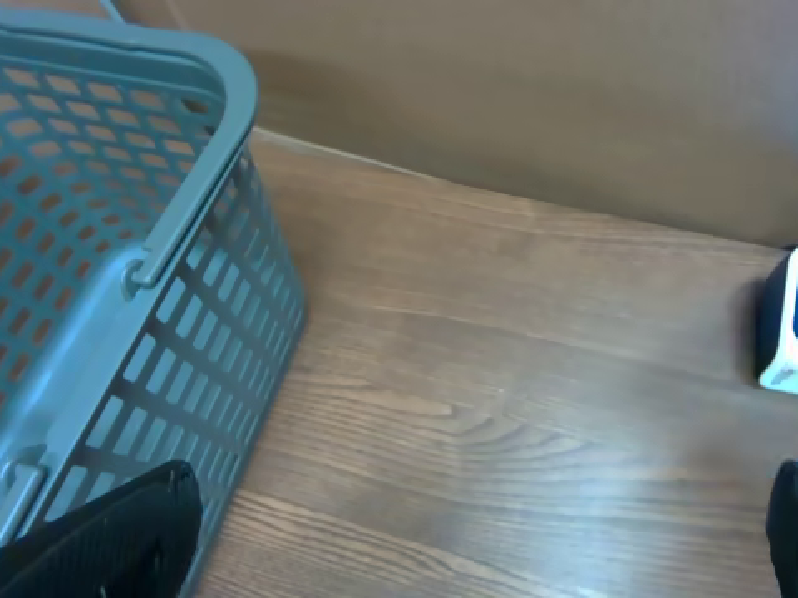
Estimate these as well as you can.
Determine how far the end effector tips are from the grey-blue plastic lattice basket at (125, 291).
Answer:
About 258 mm.
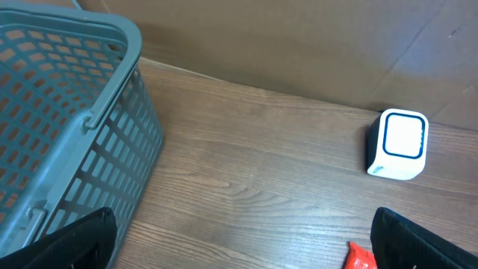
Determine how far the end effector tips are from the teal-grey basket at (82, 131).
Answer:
About 258 mm.
